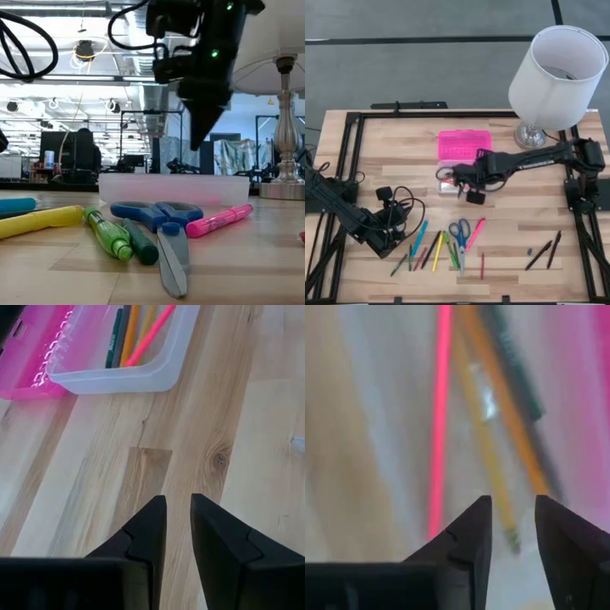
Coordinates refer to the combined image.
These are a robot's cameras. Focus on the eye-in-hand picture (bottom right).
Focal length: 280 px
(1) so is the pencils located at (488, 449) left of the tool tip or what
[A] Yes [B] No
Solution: [A]
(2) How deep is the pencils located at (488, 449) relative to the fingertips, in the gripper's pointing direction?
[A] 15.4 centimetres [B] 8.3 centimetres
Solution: [B]
